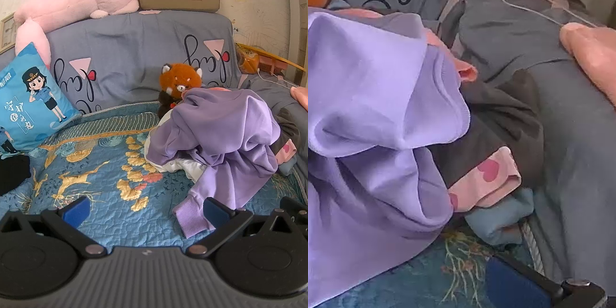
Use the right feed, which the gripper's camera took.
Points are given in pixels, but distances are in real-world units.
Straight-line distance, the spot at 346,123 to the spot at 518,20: 424 millimetres.
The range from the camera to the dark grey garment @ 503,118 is 462 millimetres.
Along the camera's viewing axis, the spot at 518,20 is 640 millimetres out.
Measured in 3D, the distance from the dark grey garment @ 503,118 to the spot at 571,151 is 83 millimetres.
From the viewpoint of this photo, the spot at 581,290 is 92 millimetres away.
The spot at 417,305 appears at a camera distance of 382 millimetres.
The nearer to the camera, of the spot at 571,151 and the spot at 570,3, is the spot at 571,151.
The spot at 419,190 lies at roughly 395 millimetres from the camera.
